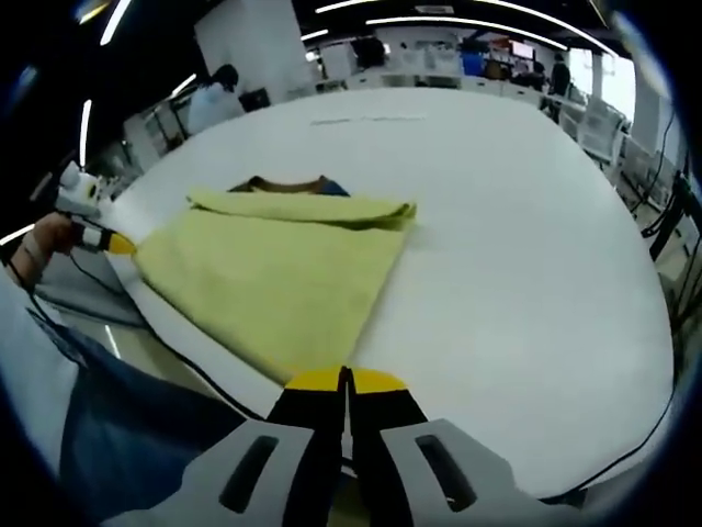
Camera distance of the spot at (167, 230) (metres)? 0.303 m, roughly.
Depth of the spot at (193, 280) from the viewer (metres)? Roughly 0.208 m.
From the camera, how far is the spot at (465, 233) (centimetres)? That's 18.8 cm.
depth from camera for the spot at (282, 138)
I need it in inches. It's 19.8 in away.
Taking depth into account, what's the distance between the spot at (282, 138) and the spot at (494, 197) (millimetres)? Roughly 493 mm in a straight line.
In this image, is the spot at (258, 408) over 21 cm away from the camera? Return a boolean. False
